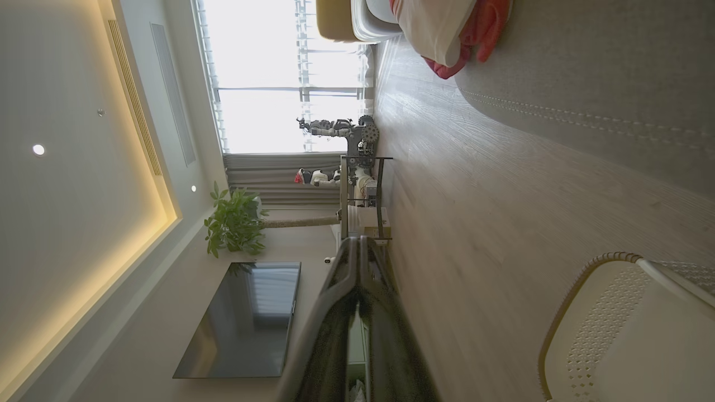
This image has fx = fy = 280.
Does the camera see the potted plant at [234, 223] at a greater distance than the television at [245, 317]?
Yes
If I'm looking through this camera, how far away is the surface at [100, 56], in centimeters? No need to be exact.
263cm
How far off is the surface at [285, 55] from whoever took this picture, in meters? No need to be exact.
3.51m
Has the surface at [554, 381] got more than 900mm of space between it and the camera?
No
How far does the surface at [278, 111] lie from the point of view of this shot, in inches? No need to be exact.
152in
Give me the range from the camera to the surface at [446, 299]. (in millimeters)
1341mm
